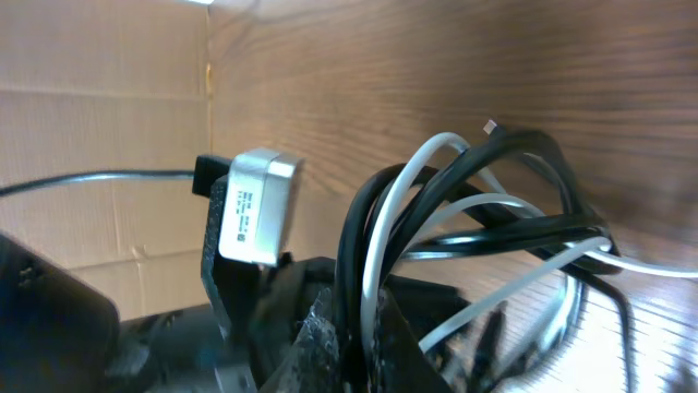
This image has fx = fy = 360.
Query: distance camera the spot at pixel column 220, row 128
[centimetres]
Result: 79.9 cm
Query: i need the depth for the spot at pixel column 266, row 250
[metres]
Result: 0.136 m
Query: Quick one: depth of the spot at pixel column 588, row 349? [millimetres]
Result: 187 mm
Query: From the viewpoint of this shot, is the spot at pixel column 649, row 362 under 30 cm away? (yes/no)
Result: yes
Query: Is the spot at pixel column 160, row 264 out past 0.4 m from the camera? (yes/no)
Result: yes
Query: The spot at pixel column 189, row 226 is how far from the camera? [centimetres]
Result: 90.2 cm
